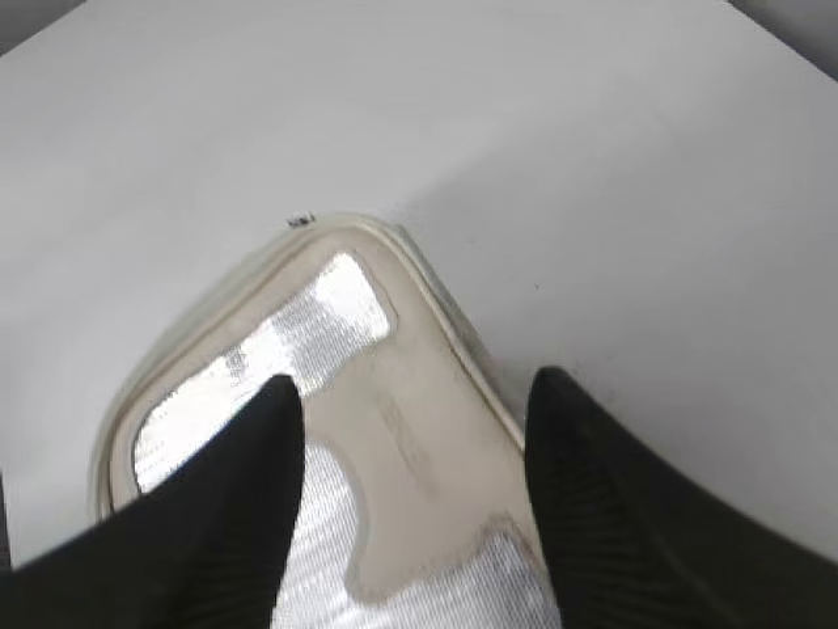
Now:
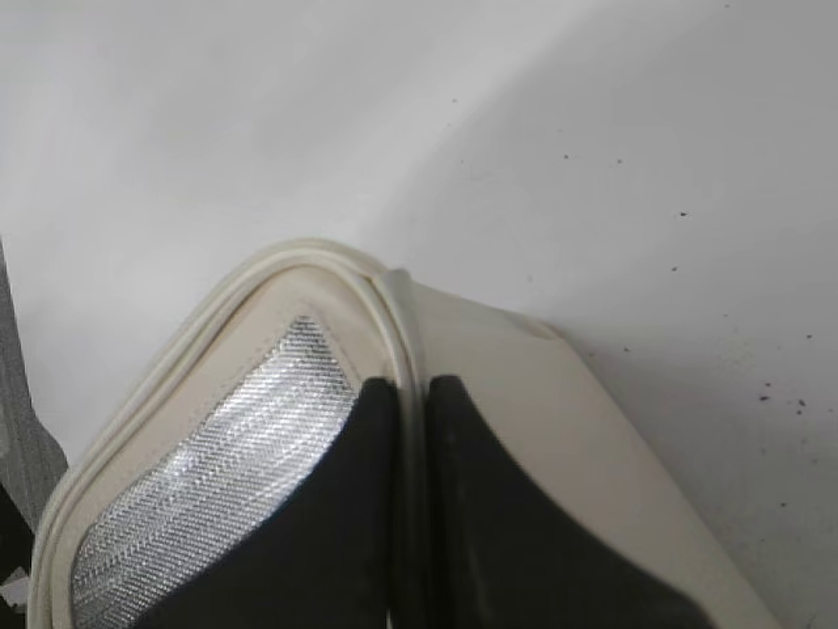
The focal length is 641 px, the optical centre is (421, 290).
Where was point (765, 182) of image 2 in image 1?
[587, 244]
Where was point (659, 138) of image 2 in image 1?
[531, 215]
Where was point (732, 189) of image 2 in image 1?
[570, 246]
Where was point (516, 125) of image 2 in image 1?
[445, 200]
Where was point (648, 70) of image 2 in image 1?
[527, 178]
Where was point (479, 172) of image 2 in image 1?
[418, 227]
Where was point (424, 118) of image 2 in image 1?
[383, 191]
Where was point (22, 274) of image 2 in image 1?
out of view
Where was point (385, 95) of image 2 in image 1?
[356, 174]
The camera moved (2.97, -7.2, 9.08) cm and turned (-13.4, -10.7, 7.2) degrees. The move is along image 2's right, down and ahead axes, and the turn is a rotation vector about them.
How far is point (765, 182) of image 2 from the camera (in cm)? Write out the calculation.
In image 1: (587, 244)
Lens distortion: small
With the camera's turn undone = (587, 244) rotated by (13.4, 10.7, -7.2) degrees = (717, 47)
Parallax in y = 47 - 182 = -135 px
Pixels from centre = 47 - 290 = -243 px
Depth = (focal length × move down - pixels from centre × move ahead) / parallax = (641 × (-7.2) - (-243) × 9.08) / (-135) = (-4615.2 - (-2206.44)) / (-135) = -2408.76 / (-135) = 17.8 cm
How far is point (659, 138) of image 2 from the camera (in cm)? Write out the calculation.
In image 1: (531, 215)
Lens distortion: small
With the camera's turn undone = (531, 215) rotated by (13.4, 10.7, -7.2) degrees = (649, 24)
Parallax in y = 24 - 138 = -114 px
Pixels from centre = 24 - 290 = -266 px
Depth = (focal length × move down - pixels from centre × move ahead) / parallax = (641 × (-7.2) - (-266) × 9.08) / (-114) = (-4615.2 - (-2415.28)) / (-114) = -2199.92 / (-114) = 19.3 cm
